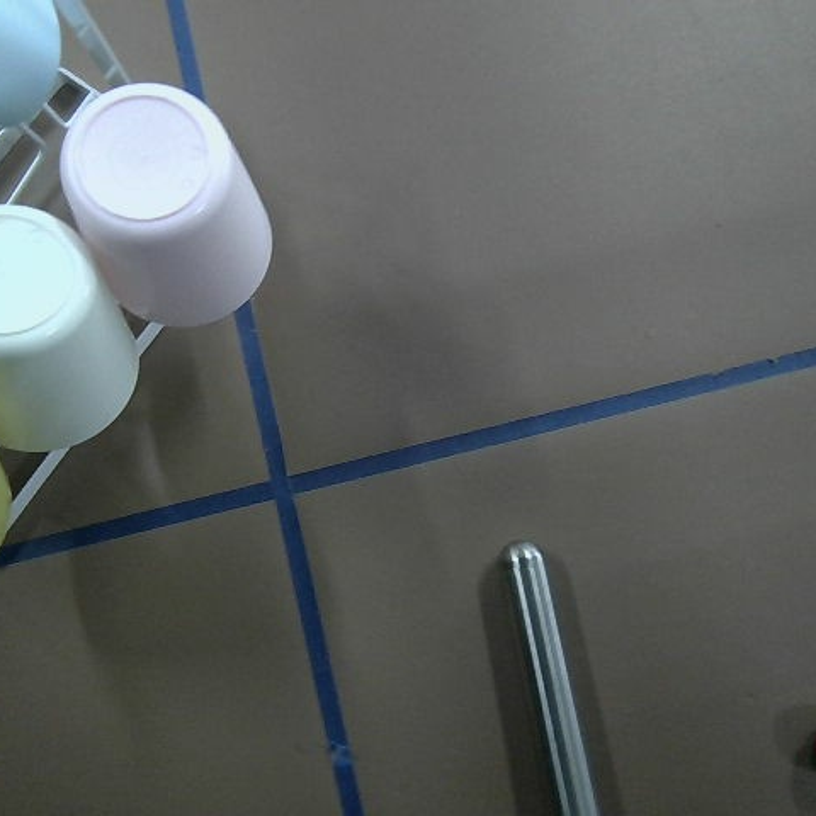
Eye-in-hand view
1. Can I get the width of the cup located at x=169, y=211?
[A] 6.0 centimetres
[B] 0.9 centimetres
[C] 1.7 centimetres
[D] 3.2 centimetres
A
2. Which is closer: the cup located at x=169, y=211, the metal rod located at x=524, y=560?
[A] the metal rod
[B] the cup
B
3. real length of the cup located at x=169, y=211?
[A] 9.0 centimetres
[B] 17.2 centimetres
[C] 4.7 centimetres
A
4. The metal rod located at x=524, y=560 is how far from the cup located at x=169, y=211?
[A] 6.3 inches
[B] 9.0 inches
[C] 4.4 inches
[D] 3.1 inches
B
